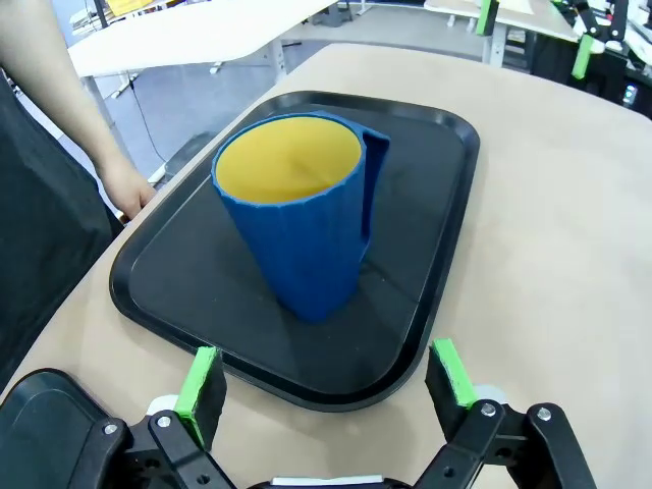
Check whether the distance from the camera to the spot at pixel <321, 58> exceeds 40 inches. (yes/no) no
Check whether the distance from the camera to the spot at pixel <372, 393> exceeds 5 inches. (yes/no) yes
Check whether the distance from the camera to the spot at pixel <346, 281> exceeds 21 inches. (yes/no) no
Check whether the distance from the camera to the spot at pixel <226, 87> exceeds 40 inches. (yes/no) yes
Check whether the distance from the camera to the spot at pixel <524, 226> exceeds 22 inches. (yes/no) no
Check whether the distance from the camera to the spot at pixel <105, 70> exceeds 20 inches. (yes/no) yes
how far apart the spot at pixel <524, 226> and the spot at pixel <321, 58>
Reply in plain English. Going straight from the spot at pixel <524, 226> to the spot at pixel <321, 58> covers 16.8 inches.
